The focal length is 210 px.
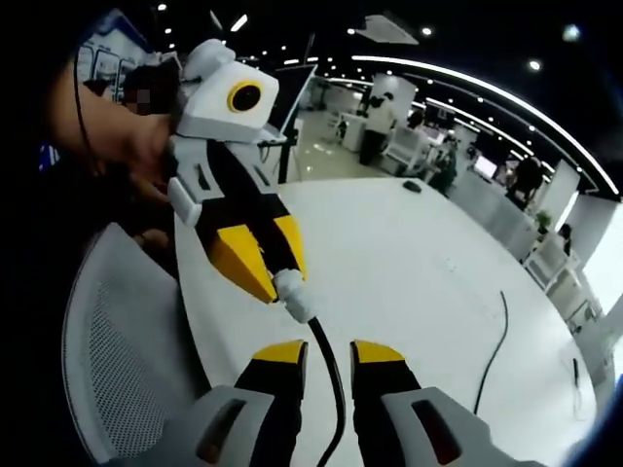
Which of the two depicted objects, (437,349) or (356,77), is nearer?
(437,349)

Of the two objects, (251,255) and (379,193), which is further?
(379,193)

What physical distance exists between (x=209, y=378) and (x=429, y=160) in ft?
11.374

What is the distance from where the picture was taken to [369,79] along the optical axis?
13.960 ft

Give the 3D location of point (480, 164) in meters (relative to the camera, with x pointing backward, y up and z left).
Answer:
(-2.368, 1.212, -2.511)

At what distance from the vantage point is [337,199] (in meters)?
0.625

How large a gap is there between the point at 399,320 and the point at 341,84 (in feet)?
19.960

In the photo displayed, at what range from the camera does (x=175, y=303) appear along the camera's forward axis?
26.5 cm

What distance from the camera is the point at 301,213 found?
52.5 centimetres

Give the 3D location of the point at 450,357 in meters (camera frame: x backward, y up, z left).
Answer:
(-0.285, -0.217, -0.241)

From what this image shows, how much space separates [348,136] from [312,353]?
416.8cm

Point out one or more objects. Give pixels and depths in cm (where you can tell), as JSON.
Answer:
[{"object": "mesh chair", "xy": [118, 370]}, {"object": "gland", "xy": [294, 297], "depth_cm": 11.0}, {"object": "cable", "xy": [330, 365]}]

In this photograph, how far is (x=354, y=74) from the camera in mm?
4298

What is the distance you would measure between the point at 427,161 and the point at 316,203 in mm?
2876

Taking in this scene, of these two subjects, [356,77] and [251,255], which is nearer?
[251,255]

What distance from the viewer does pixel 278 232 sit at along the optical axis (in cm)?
13.2

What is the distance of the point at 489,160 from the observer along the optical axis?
2224 mm

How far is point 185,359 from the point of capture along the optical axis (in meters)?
0.209
